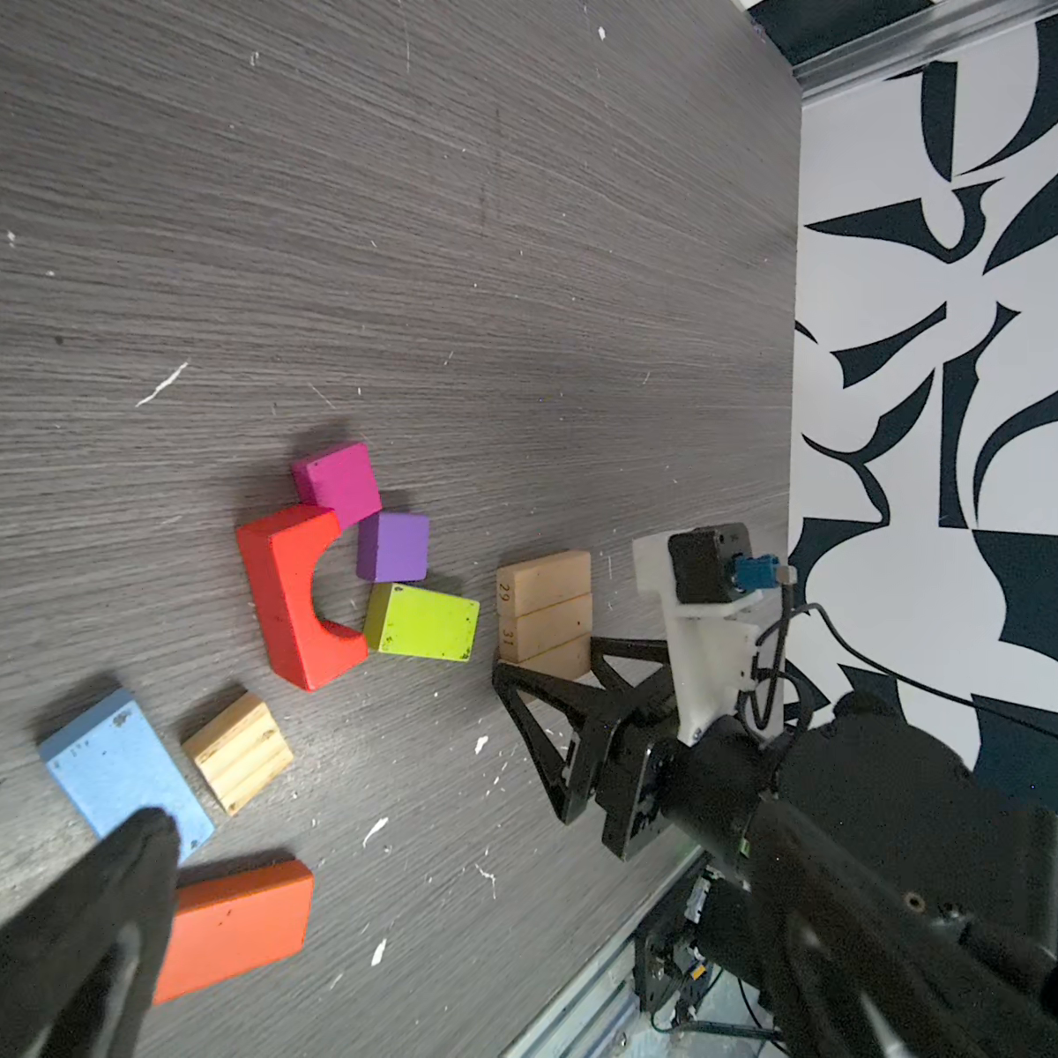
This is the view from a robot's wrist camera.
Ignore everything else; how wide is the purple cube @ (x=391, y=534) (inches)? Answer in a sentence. The purple cube @ (x=391, y=534) is roughly 1.3 inches across.
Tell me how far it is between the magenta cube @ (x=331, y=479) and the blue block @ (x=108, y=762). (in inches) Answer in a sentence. Measured point to point, the magenta cube @ (x=331, y=479) and the blue block @ (x=108, y=762) are 4.7 inches apart.
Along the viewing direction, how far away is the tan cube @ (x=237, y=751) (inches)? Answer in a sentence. The camera is separated from the tan cube @ (x=237, y=751) by 8.8 inches.
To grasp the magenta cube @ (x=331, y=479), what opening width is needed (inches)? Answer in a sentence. The estimated width of the magenta cube @ (x=331, y=479) is 1.3 inches.
